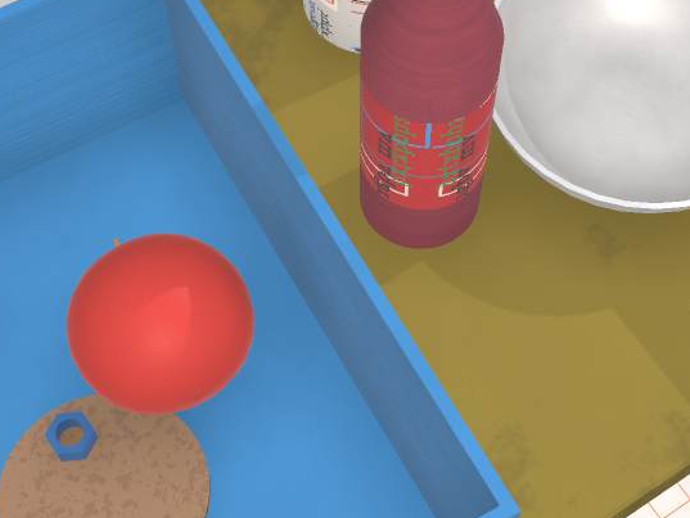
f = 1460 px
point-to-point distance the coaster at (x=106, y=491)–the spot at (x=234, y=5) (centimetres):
27.5
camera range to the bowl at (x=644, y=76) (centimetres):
75.4
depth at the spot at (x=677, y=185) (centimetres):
71.7
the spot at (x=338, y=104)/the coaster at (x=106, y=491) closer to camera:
coaster at (x=106, y=491)
